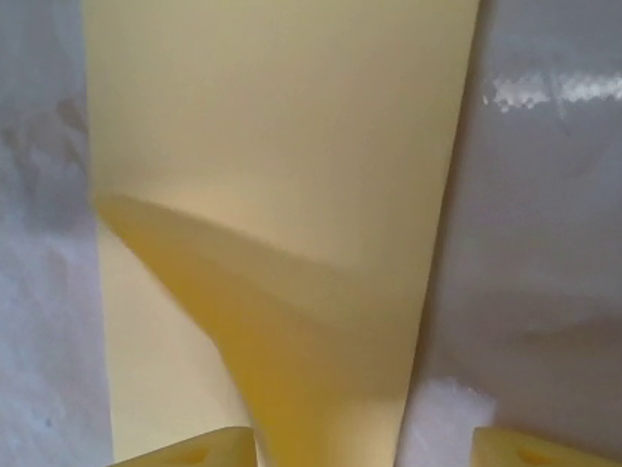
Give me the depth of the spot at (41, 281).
Maybe 18.4 cm.
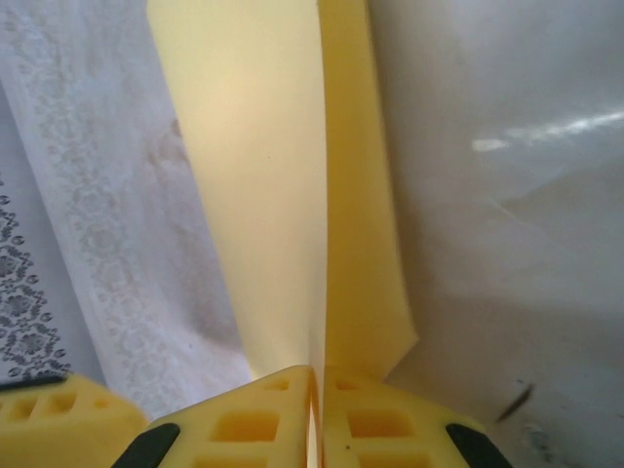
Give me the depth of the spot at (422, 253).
Maybe 7.7 cm.
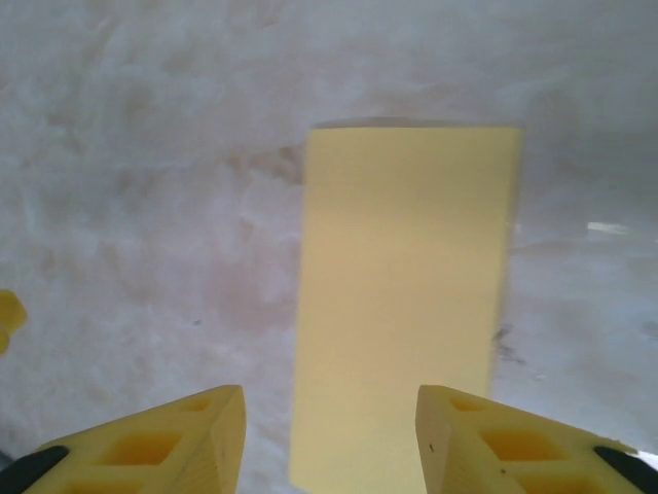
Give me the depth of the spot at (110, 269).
Maybe 28.4 cm.
